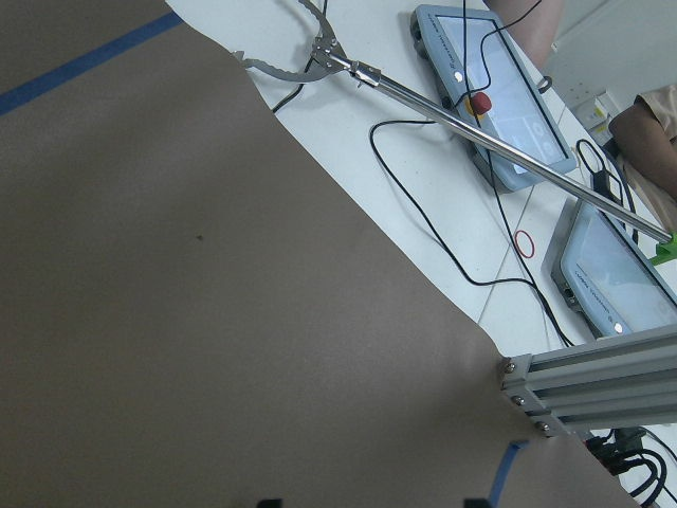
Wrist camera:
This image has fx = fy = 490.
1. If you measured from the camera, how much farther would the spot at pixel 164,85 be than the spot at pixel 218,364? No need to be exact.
0.04 metres
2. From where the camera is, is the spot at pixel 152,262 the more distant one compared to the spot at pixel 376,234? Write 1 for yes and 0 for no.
0
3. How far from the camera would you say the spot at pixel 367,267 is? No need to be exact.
0.37 metres
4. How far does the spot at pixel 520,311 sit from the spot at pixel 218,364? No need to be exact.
0.46 metres
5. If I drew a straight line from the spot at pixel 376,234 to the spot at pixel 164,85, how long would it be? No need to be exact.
0.18 metres
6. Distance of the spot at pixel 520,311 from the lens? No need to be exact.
0.63 metres
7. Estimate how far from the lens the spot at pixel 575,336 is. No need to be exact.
0.68 metres
